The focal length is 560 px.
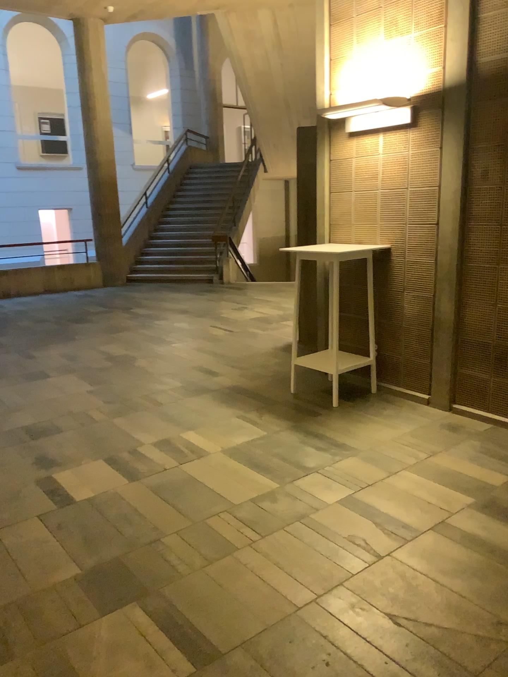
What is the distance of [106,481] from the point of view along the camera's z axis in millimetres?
3170

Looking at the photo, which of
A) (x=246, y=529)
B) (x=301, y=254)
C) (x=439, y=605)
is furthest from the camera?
(x=301, y=254)

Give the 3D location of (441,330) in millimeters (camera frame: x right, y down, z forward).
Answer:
(1341, -3, 3986)

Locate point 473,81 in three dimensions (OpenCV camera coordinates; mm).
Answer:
(1391, -1571, 3541)

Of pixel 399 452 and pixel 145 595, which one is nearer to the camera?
pixel 145 595

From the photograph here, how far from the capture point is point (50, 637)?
202 centimetres

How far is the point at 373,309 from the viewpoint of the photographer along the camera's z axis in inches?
176

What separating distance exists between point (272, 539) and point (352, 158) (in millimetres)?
3046

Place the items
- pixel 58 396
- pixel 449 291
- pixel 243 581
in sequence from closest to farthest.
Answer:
1. pixel 243 581
2. pixel 449 291
3. pixel 58 396

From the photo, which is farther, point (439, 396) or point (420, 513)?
point (439, 396)

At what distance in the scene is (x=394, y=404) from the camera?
422 centimetres

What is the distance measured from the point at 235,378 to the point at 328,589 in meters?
2.80

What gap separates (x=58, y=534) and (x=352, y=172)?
3.33m

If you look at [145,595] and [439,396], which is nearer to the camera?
[145,595]

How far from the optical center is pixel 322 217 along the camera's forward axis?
481cm

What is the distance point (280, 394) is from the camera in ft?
14.9

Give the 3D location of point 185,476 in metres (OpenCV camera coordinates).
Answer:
(-0.39, 0.83, 3.21)

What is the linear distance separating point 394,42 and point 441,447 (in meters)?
2.79

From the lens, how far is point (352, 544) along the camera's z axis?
2514mm

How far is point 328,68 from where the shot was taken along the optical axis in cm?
460

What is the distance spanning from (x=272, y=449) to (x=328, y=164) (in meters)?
2.43

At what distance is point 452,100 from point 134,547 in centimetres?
330

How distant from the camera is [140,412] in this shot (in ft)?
13.8
